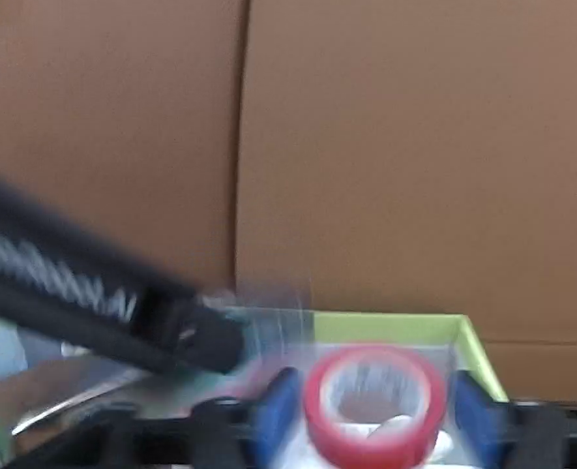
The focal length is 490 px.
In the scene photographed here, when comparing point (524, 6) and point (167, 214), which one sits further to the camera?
point (167, 214)

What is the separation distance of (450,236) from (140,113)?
0.582ft

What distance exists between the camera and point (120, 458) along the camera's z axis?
2.81 inches

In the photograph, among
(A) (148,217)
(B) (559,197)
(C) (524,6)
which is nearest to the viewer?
(C) (524,6)

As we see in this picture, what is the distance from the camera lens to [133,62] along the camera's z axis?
0.784 ft

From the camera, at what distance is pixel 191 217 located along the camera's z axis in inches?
10.30

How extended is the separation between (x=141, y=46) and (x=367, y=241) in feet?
0.52

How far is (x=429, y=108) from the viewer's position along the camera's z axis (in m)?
0.23

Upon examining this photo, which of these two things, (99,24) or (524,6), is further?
(99,24)

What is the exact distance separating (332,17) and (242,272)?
0.14 metres

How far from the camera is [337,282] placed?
256 mm

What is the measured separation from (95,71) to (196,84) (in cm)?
5.9

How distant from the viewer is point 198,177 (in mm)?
255

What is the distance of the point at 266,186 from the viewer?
246mm

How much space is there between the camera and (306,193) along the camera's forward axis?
0.24m

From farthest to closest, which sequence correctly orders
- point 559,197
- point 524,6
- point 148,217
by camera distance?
point 148,217 > point 559,197 > point 524,6

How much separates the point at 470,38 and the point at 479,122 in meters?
0.04

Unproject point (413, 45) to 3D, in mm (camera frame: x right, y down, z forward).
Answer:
(58, -93, 219)

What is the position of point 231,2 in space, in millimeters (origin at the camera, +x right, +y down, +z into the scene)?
(-33, -119, 229)

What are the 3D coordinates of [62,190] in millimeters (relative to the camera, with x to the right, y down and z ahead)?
(-132, -27, 259)

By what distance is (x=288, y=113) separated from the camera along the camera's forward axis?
235 mm

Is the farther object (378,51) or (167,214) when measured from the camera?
(167,214)

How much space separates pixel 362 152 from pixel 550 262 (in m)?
0.12
